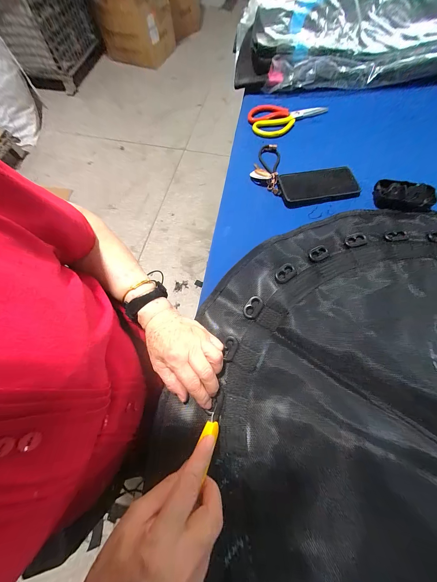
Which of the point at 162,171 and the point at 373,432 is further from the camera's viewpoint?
the point at 162,171

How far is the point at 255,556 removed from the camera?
24.5 cm

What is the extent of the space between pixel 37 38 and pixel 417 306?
2.85 meters

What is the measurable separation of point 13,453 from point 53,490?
0.158ft

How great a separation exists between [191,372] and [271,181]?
41.5cm

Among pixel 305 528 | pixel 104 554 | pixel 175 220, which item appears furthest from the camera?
pixel 175 220

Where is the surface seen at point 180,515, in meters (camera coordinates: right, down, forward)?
(-0.034, 0.204, 0.184)

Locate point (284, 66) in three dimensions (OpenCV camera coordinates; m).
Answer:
(0.180, -0.612, 0.553)

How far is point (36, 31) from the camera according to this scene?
59.28 inches

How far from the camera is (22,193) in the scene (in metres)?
0.19

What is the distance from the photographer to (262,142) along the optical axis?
1.626ft

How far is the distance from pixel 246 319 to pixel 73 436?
25.2 cm

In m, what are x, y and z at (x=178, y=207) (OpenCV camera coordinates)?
(-0.277, -0.570, 1.392)

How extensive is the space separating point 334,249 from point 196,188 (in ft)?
4.33

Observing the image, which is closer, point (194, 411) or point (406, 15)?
point (194, 411)

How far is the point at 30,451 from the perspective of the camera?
145mm

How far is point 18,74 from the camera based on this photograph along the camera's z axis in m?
1.46

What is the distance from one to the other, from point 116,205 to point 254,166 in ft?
4.27

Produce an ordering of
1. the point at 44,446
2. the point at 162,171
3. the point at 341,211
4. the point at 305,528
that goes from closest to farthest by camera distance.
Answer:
the point at 44,446, the point at 305,528, the point at 341,211, the point at 162,171

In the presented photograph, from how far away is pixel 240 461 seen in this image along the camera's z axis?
0.27 meters

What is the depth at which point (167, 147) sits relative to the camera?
5.354 feet

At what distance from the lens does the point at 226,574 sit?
0.24 m

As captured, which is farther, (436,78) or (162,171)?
(162,171)
